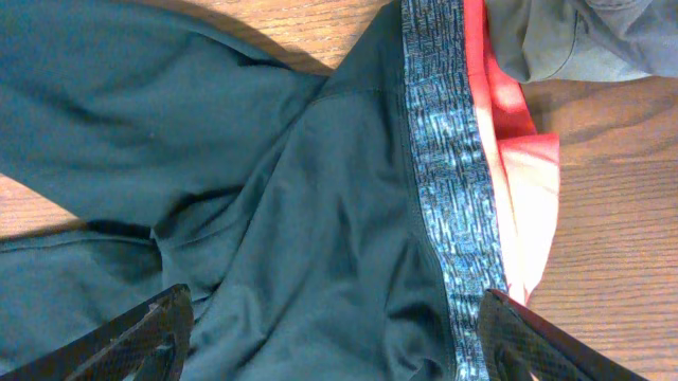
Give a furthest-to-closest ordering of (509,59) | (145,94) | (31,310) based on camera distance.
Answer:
(31,310), (145,94), (509,59)

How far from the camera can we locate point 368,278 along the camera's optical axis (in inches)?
9.87

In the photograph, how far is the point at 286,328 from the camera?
0.869ft

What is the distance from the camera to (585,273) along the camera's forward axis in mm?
231

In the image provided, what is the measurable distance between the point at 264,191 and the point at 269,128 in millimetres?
46

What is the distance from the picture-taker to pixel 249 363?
0.273 meters

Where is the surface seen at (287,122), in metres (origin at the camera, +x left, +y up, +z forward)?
(0.034, 0.048, 0.246)

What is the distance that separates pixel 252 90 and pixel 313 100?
45 millimetres

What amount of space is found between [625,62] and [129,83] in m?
0.324

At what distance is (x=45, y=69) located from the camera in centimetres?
26.8

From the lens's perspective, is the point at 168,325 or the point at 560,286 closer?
the point at 168,325

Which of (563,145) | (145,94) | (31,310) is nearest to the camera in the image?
(563,145)

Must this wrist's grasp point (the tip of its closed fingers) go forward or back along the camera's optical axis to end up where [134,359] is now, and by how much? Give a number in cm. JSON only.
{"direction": "back", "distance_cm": 3.8}

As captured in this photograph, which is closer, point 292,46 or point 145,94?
point 292,46

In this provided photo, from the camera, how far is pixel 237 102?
249 millimetres

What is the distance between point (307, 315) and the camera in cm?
26.1

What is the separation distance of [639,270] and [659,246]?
0.020m

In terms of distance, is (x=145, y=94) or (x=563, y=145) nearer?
(x=563, y=145)

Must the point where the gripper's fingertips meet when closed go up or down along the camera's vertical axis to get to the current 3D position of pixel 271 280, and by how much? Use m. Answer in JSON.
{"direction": "down", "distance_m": 0.035}

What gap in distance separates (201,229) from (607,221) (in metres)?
0.285

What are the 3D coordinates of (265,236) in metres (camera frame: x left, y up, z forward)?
(0.053, -0.036, 0.259)

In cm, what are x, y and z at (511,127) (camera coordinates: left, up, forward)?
(-11.0, 3.9, 21.4)

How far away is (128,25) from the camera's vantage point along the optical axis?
0.253 metres

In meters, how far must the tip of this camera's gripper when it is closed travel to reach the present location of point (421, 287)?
0.157

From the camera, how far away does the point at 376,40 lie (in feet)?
0.738

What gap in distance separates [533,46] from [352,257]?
0.568 ft

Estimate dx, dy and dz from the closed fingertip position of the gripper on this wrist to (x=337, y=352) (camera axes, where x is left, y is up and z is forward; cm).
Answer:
(-0.1, -8.9, 16.4)
